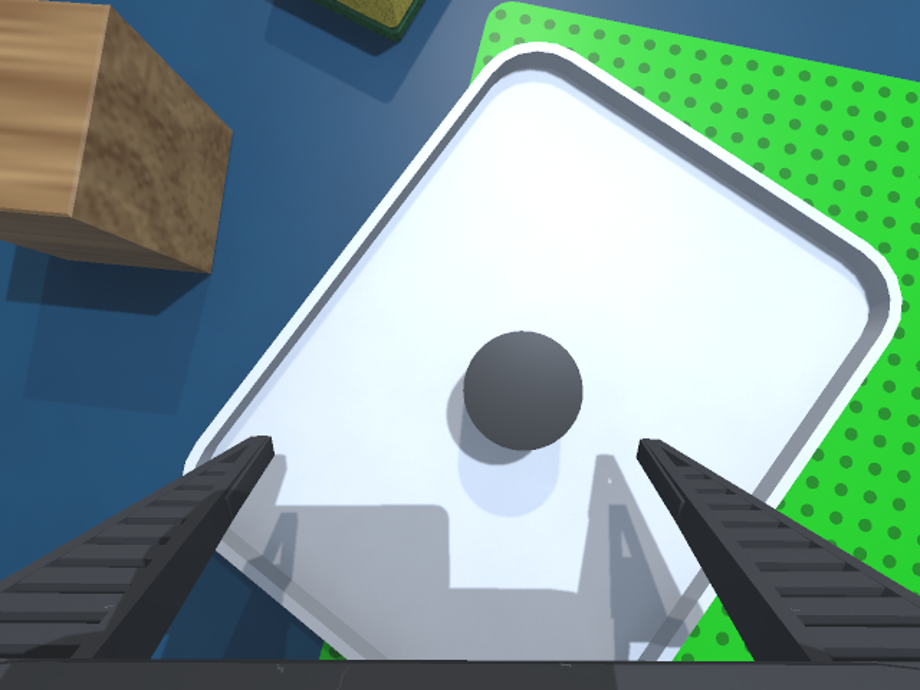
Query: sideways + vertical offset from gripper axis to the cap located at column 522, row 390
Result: Just 2.0 cm right and 1.5 cm up.
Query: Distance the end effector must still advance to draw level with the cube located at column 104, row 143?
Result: Something like 2.3 cm.
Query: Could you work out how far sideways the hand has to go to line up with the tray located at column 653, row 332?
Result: About 7.2 cm right.
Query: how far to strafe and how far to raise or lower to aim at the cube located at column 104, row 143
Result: Move the gripper 9.6 cm left and 8.3 cm up.
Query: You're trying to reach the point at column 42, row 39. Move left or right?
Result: Pretty sure it's left.
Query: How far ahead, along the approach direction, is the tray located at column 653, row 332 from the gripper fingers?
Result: The tray located at column 653, row 332 is 4.0 cm ahead.
